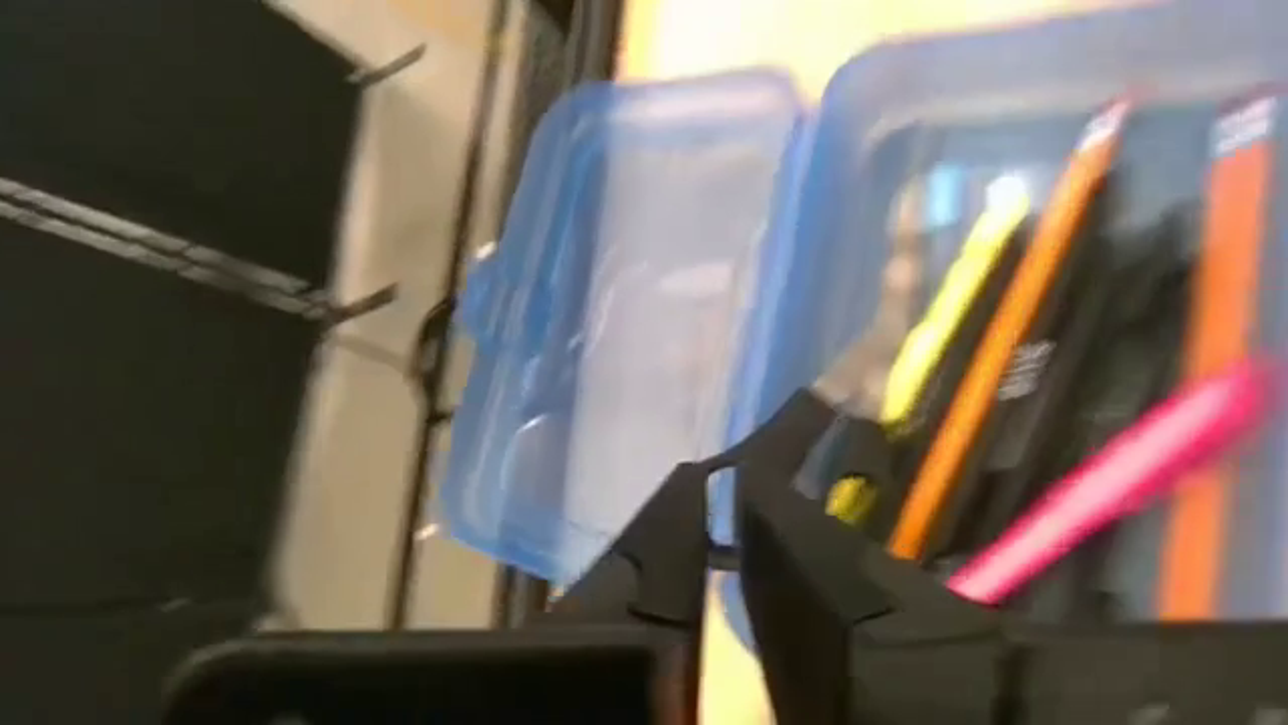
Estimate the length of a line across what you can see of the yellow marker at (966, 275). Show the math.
Real size ≈ 10.5 cm
Edges: (883, 422), (1019, 184)
Size in the image = √((1019 − 883)² + (422 − 184)²) = 274 px
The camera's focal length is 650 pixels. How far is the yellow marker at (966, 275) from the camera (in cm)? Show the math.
Depth = focal length × real size ÷ size in the image = 650 × 10.5 ÷ 274 = 24.9 cm
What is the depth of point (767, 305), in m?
0.287
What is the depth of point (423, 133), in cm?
191.7
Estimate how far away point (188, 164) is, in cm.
145.0
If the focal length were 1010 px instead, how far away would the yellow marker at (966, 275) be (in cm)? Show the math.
Depth = focal length × real size ÷ size in the image = 1010 × 10.5 ÷ 274 = 38.7 cm
